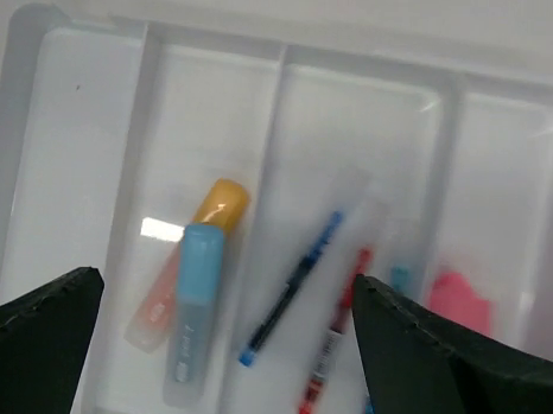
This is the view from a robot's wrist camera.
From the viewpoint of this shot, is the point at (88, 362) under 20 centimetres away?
no
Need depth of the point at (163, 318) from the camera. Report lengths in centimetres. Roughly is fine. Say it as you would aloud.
twenty-nine centimetres
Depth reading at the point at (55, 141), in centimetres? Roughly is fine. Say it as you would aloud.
twenty-nine centimetres
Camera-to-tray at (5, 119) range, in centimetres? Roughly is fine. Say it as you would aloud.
twenty-seven centimetres
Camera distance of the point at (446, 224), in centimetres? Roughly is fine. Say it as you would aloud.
thirty centimetres
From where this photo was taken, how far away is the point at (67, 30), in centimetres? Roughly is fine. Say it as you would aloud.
thirty centimetres
